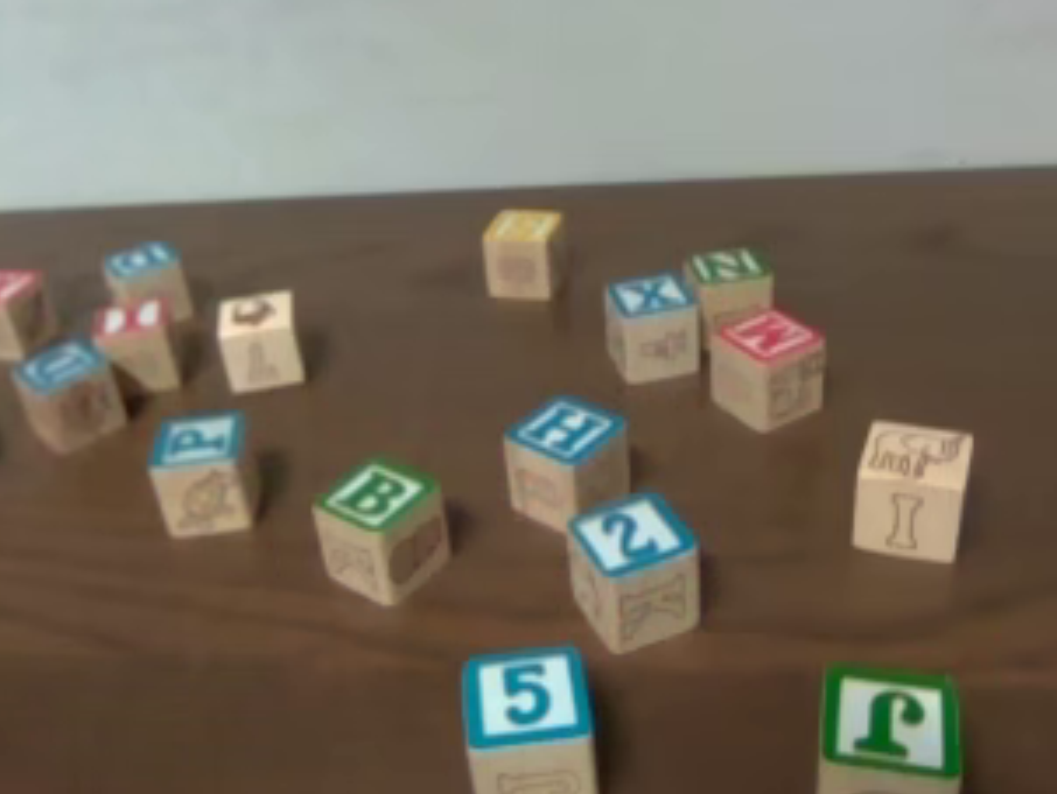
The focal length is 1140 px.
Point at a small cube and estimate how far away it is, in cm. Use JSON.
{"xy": [911, 473], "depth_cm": 33.1}
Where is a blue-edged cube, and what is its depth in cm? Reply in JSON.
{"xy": [572, 438], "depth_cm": 36.2}
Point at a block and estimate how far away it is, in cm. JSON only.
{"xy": [890, 757], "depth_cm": 25.0}
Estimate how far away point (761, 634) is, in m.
0.326
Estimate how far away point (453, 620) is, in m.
0.344
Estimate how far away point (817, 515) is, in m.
0.366
